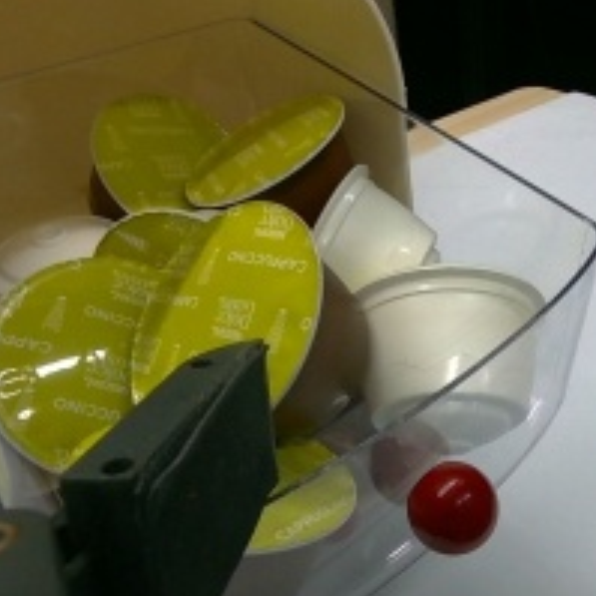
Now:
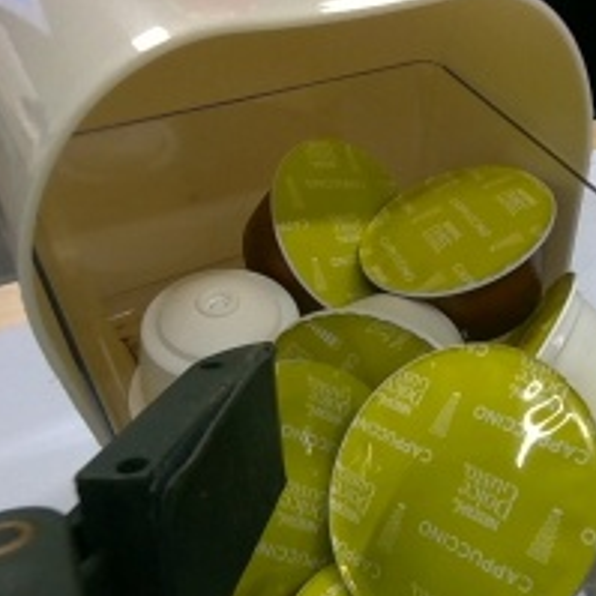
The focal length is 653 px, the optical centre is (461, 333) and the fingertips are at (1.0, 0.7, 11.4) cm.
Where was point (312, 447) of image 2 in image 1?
[119, 325]
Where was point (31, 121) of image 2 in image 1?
out of view
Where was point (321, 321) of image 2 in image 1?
[126, 227]
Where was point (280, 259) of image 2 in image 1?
[106, 194]
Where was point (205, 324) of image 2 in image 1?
[38, 254]
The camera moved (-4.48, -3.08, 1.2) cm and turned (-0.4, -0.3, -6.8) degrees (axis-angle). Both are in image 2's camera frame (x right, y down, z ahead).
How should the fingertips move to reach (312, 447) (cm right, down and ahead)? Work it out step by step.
In image 1: (119, 325)
Lens distortion: small
Without the rotation = (119, 325) rotated by (0.4, 0.3, 6.8) degrees = (127, 280)
Shift in x = 127 - 312 = -185 px
Pixels from centre = 127 - 461 = -334 px
Depth = (focal length × move right - pixels from centre × move ahead) / shift = (653 × (-4.48) - (-334) × 1.2) / (-185) = (-2925.44 - (-400.8)) / (-185) = -2524.64 / (-185) = 13.6 cm
Right of the camera = (x - centre x) × depth / focal length = (312 - 461) × 13.6 / 653 = -3.1 cm
Down from the camera = (y - centre y) × depth / focal length = (447 - 333) × 13.6 / 653 = 2.4 cm
Offset = (right, down, depth) - fingertips = (-3.1, 2.4, 13.6) - (1.0, 0.7, 11.4) = (-4.1, 1.7, 2.2) cm
Between the fingers? no
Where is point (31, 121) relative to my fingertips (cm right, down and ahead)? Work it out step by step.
In image 1: out of view, so can't triangulate
Estimated depth ≈ 10.3 cm
Right of the camera = (x - centre x) × depth / focal length = (31 - 461) × 10.3 / 653 = -6.8 cm
Down from the camera = (y - centre y) × depth / focal length = (121 - 333) × 10.3 / 653 = -3.3 cm
Offset = (right, down, depth) - fingertips = (-6.8, -3.3, 10.3) - (1.0, 0.7, 11.4) = (-7.8, -4.0, -1.1) cm
Between the fingers? no
